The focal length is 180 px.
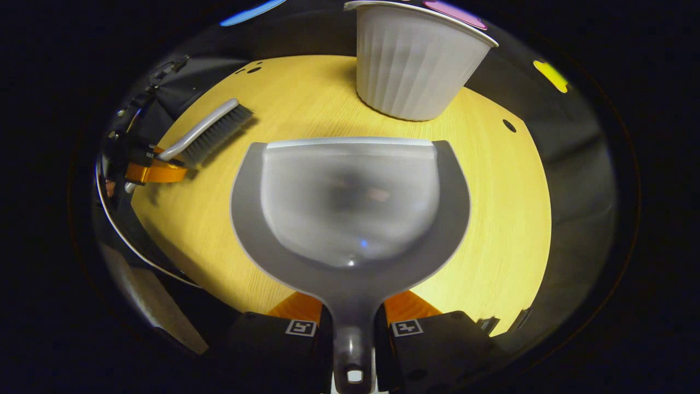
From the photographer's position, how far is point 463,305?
16.7cm

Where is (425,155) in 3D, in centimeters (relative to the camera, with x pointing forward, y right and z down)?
(16.6, 7.8, -5.5)

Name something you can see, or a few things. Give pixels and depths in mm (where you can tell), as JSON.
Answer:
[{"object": "white ribbed garbage bin", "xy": [416, 66]}, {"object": "broom", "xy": [210, 131], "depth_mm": 188}, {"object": "grey dustpan", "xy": [350, 202], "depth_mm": 162}]

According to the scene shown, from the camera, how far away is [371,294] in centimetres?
10.6

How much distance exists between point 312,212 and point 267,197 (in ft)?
0.162

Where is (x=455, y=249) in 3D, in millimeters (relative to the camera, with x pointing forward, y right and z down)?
(110, 79, 41)

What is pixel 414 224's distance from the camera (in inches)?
6.05

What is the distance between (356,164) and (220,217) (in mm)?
213

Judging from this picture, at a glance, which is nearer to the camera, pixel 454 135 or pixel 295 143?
pixel 295 143

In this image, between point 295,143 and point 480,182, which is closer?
point 295,143

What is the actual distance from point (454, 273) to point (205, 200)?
39.2 centimetres

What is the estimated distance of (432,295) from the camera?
0.176 meters

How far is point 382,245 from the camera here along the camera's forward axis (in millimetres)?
149

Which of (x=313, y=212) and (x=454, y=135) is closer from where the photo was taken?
(x=313, y=212)

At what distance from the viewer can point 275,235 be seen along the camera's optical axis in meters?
0.150

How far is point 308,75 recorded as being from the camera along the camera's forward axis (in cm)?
31.4

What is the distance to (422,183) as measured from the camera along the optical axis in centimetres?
16.2

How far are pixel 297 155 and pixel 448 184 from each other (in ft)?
0.505
